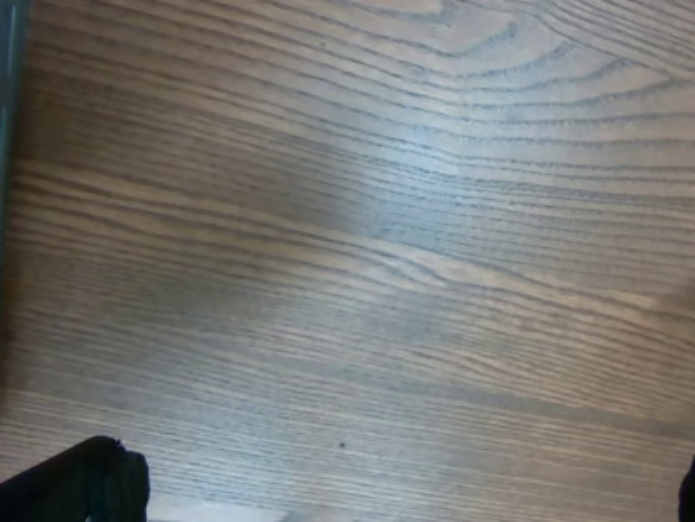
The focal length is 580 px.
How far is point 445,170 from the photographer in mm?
294

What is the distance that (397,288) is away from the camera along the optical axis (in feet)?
1.003

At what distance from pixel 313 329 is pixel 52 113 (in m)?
0.156

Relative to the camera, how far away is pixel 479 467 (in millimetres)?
334

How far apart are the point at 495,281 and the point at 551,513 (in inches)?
6.22

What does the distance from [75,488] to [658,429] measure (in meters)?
0.352

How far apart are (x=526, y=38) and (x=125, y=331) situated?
24.6 cm

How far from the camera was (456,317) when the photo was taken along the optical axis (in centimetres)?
31.2

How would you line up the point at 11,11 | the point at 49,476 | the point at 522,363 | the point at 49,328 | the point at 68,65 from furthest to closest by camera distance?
the point at 522,363, the point at 49,328, the point at 68,65, the point at 11,11, the point at 49,476

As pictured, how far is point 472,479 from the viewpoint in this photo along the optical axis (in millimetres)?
335

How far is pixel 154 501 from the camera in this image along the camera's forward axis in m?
0.320

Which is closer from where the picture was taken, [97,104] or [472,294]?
[97,104]

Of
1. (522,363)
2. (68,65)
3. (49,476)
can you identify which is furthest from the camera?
(522,363)

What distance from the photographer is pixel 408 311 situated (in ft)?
1.014

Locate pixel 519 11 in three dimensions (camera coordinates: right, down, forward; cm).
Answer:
(8.5, -12.3, 28.0)

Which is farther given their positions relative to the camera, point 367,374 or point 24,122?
point 367,374

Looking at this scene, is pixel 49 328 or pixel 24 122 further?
pixel 49 328

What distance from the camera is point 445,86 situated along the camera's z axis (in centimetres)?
28.5

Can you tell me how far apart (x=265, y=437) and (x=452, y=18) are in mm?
236

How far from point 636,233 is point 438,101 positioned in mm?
135

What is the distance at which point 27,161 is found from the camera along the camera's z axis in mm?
278

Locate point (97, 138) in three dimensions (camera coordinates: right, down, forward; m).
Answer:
(-0.113, -0.056, 0.278)

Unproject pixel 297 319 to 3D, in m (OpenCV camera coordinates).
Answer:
(-0.025, 0.030, 0.305)
